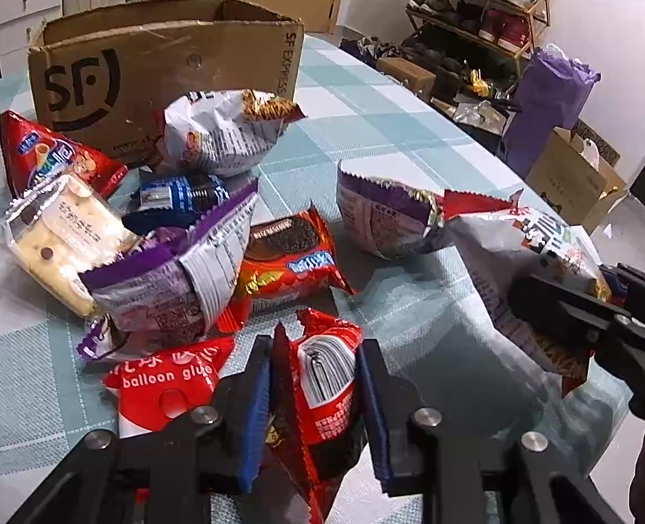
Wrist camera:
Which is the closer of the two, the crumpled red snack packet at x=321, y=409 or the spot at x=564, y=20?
crumpled red snack packet at x=321, y=409
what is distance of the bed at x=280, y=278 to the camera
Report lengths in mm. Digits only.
bed not visible
